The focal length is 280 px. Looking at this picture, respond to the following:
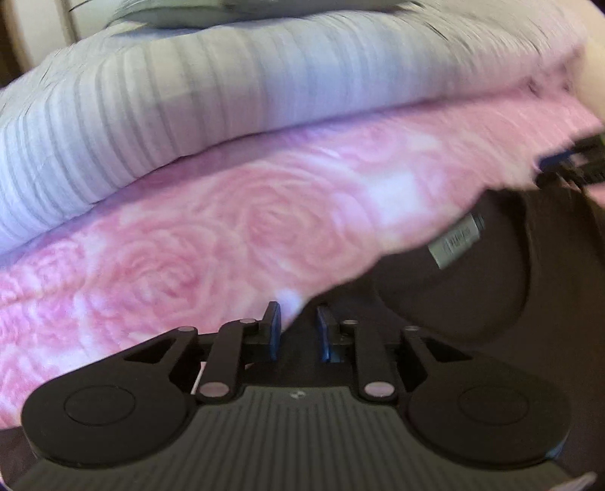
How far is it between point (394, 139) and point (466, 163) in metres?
0.08

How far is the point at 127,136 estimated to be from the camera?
6.43 inches

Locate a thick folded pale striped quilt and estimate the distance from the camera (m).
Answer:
(188, 113), 0.178 m

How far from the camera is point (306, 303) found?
157 mm

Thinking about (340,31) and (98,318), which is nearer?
(98,318)

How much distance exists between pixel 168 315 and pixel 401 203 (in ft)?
0.59

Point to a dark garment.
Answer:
(491, 295)

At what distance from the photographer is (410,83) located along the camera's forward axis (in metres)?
0.25

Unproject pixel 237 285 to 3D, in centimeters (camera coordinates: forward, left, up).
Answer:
(15.9, 3.7, -2.3)

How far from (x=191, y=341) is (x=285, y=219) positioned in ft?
0.38

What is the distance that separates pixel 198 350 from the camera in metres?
0.09

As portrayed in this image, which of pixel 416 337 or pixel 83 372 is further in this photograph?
pixel 416 337

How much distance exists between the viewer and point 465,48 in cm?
24.5

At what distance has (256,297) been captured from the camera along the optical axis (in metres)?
0.16

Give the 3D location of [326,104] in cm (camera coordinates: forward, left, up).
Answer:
(22.6, -2.2, 12.4)

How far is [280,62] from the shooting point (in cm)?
18.2

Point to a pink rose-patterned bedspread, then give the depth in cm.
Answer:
(212, 234), 17.7 cm

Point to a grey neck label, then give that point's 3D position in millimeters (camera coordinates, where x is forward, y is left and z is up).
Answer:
(456, 241), at (183, -113, 3)

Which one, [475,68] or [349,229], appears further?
[475,68]

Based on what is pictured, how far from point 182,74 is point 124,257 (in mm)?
132

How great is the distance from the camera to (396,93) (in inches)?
9.84
